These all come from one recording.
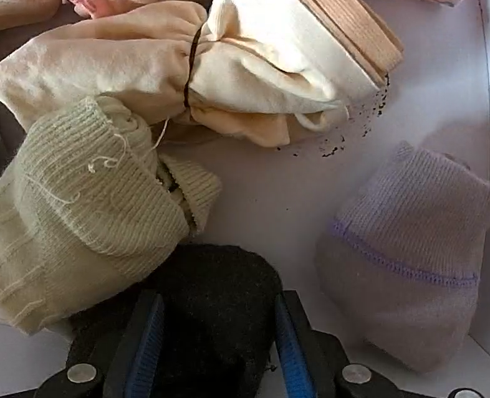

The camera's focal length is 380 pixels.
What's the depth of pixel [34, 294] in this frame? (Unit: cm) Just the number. 22.9
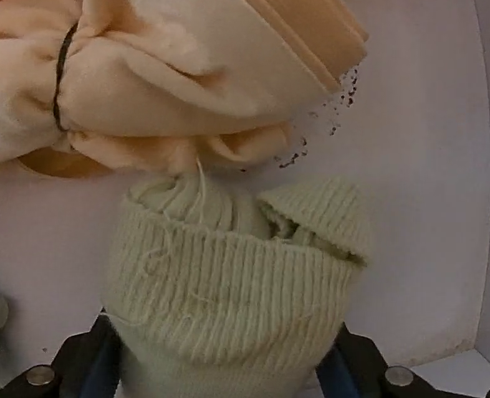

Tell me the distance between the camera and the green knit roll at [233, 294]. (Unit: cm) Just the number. 8.2
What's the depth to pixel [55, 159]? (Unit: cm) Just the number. 22.5
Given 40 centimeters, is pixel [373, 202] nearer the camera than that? yes
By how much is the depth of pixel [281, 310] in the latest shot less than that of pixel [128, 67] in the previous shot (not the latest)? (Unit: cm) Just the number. 14.5
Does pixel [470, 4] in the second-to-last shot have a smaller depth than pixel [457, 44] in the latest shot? no
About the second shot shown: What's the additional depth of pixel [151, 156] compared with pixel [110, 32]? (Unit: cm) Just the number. 3.4
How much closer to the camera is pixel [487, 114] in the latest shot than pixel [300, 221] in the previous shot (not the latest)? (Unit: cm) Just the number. 9.2
